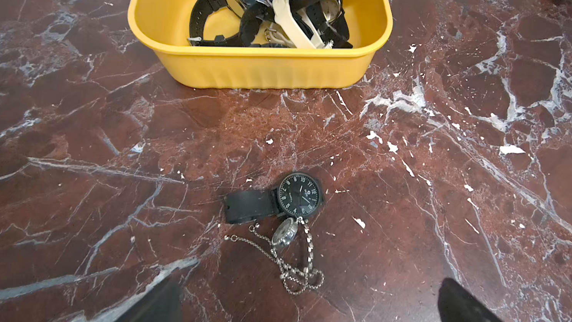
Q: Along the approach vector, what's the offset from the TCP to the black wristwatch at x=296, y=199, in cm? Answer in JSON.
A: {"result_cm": 12.1}
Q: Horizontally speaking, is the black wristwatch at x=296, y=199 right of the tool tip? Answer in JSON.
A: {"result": false}
